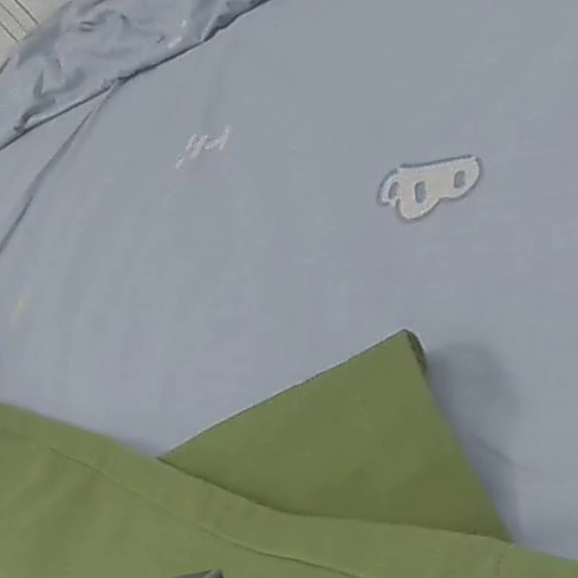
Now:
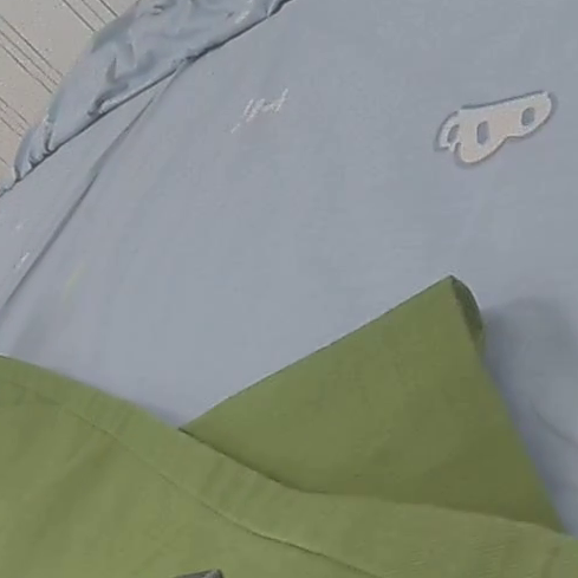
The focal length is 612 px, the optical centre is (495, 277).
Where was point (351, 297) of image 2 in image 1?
[312, 337]
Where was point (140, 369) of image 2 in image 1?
[109, 399]
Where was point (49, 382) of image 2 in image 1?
[20, 413]
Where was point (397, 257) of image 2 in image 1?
[351, 302]
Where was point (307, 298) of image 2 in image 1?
[271, 337]
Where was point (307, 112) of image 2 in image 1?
[253, 155]
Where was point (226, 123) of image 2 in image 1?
[168, 156]
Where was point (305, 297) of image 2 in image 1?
[268, 336]
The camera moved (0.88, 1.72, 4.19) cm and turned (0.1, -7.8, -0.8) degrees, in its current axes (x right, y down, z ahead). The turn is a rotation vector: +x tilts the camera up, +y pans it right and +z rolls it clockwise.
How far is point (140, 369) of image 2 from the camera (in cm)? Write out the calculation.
Match in image 1: (109, 399)
Lens distortion: too large to triangulate
Depth by eye ≈ 26.6 cm
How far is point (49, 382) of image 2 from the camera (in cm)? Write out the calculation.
Match in image 1: (20, 413)
Lens distortion: too large to triangulate
Depth by eye ≈ 26.7 cm
